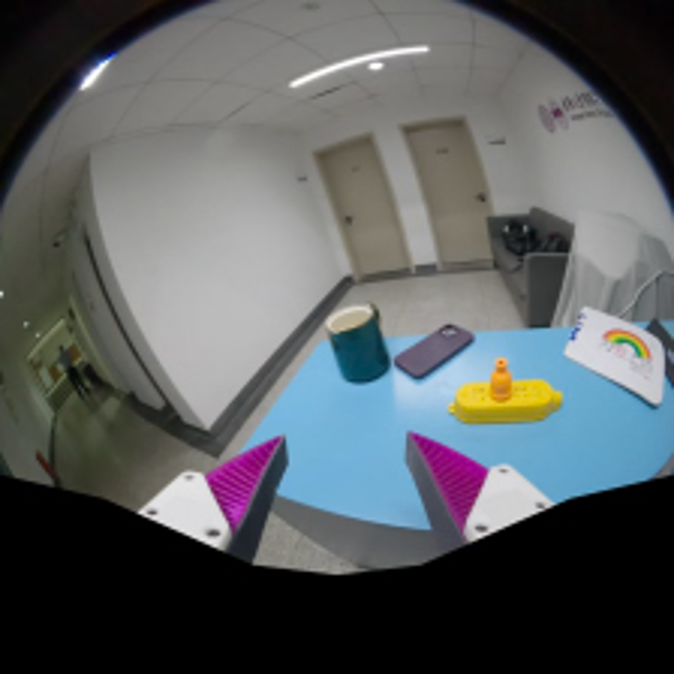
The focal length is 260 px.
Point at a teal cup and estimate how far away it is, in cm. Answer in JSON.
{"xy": [359, 341], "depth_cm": 44.3}
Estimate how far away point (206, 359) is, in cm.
177.2
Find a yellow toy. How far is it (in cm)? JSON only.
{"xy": [503, 392], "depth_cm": 29.4}
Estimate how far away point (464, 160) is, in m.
2.54
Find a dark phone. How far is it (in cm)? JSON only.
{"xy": [434, 350], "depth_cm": 48.3}
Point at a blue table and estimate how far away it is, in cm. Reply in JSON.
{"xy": [362, 452], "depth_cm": 34.8}
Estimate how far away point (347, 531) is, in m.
0.31
